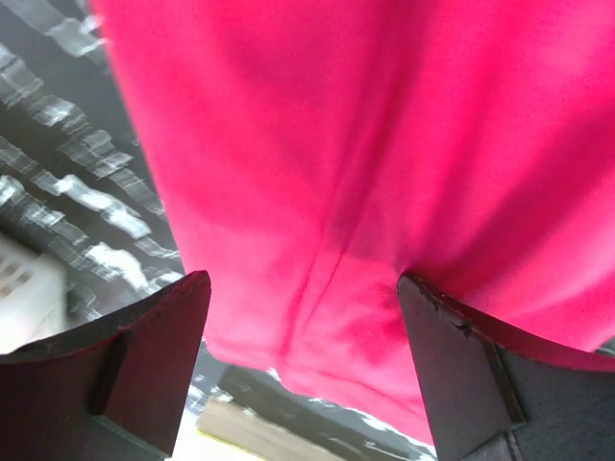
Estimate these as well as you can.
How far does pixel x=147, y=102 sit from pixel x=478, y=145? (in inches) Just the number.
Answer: 4.5
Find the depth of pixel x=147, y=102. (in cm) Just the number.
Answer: 13.7
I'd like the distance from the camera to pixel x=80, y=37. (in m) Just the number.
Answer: 0.132
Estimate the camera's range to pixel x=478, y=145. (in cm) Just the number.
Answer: 10.6
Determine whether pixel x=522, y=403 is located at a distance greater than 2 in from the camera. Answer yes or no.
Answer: yes
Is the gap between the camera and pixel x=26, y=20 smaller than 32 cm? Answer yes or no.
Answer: yes
